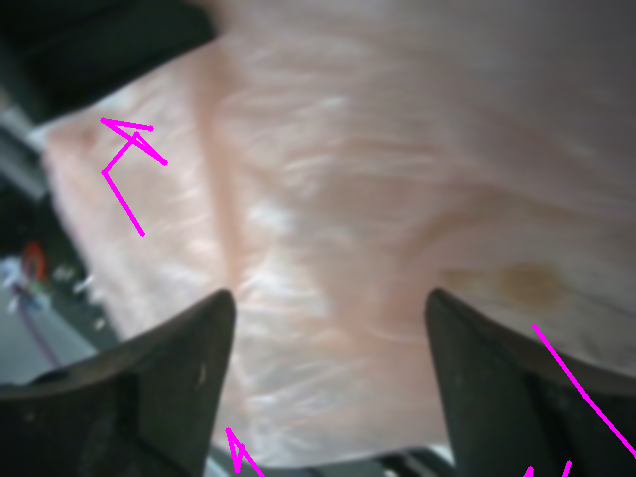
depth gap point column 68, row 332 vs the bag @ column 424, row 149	9.0 inches
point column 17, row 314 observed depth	19.0 inches
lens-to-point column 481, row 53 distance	6.9 inches
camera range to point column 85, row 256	14.8 inches
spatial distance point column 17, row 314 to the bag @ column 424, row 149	19.5 inches
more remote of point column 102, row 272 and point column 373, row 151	Point column 102, row 272
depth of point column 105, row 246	13.8 inches
